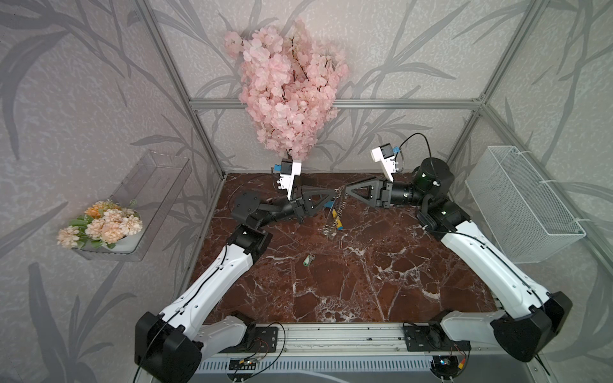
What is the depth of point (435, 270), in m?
0.903
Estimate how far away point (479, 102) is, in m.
0.949
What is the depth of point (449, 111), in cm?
101.4
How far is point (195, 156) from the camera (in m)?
1.051
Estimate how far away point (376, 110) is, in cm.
101.5
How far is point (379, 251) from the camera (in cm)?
95.4
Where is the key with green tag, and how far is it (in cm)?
(309, 258), 92.9 cm
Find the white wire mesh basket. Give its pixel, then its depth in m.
(515, 221), 0.792 m
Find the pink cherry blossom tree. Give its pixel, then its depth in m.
(289, 97), 0.763 m
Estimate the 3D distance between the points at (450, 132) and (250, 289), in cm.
109.6
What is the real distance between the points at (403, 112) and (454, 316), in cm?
78.5
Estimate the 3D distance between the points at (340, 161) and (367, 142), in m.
0.171
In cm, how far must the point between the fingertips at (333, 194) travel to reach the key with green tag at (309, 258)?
44.4
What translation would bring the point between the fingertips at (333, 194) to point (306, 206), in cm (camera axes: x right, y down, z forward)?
-6.5, 2.6, -1.6
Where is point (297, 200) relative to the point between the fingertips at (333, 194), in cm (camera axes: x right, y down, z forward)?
-8.3, 1.2, -5.1
